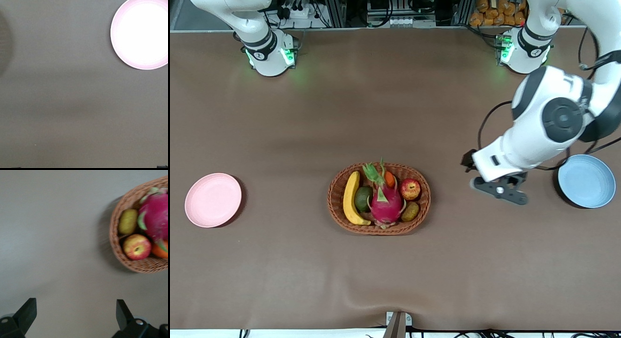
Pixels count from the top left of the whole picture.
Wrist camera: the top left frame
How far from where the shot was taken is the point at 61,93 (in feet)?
2.222

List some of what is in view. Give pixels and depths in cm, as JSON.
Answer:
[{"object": "pale pink plate", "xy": [148, 31], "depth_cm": 59.9}]

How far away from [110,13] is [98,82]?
19.3cm

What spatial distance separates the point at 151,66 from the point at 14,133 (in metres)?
0.461

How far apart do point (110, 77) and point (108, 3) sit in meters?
0.202

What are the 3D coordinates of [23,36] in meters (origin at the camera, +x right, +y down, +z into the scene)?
(-0.167, -0.132, 0.656)

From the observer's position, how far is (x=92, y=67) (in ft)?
2.128

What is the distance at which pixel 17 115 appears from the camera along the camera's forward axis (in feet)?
2.334

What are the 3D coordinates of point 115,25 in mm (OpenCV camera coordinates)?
(86, -156, 603)

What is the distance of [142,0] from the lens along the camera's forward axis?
58.4cm

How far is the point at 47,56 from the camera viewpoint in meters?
0.659

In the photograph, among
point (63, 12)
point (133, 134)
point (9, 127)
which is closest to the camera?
point (63, 12)

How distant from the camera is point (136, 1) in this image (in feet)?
1.922

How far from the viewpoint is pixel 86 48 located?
2.099 ft

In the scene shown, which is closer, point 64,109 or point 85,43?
point 85,43

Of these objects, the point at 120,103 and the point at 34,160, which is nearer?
the point at 120,103

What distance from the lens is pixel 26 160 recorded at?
74.1cm

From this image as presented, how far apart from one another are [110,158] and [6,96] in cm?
37.2
